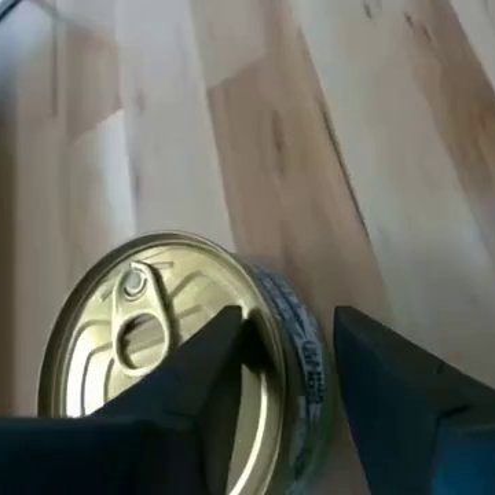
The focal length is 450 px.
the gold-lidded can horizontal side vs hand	Left
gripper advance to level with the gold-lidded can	7 mm
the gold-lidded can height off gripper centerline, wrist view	Up 8 mm
